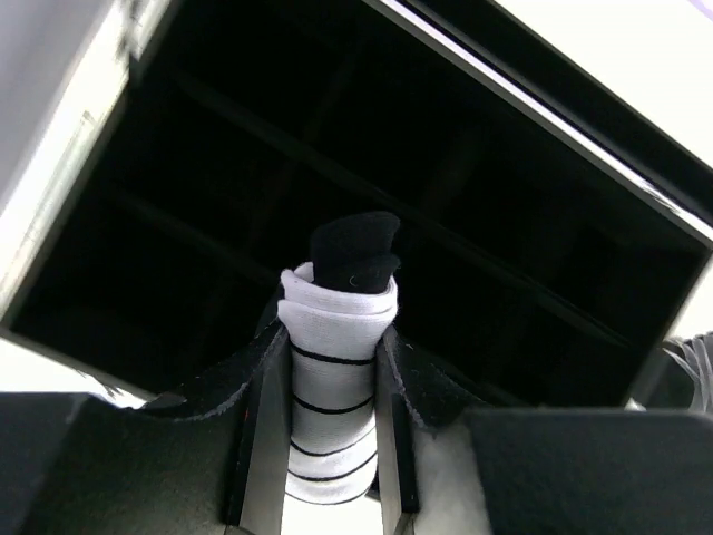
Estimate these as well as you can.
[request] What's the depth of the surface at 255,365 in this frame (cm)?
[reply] Roughly 10.6 cm.
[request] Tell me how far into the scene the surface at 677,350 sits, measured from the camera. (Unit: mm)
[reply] Roughly 362 mm.
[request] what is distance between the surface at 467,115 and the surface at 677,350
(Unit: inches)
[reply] My estimate is 11.1 in.
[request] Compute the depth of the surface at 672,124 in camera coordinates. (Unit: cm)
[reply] It's roughly 25.6 cm from the lens.
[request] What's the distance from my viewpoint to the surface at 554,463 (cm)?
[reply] I'd say 4.5 cm.
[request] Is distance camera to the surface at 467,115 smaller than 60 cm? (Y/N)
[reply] Y
